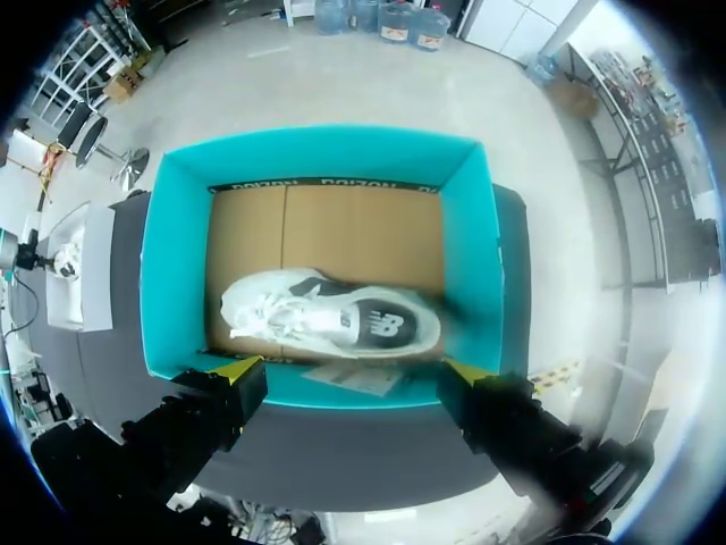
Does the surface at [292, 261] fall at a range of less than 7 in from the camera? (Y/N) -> N
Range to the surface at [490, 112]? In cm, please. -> 39.5 cm
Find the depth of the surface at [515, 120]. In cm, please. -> 39.8 cm
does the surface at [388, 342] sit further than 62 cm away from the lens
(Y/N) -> N
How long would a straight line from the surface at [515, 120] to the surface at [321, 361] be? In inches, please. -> 26.7 in
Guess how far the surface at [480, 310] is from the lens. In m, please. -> 0.250 m
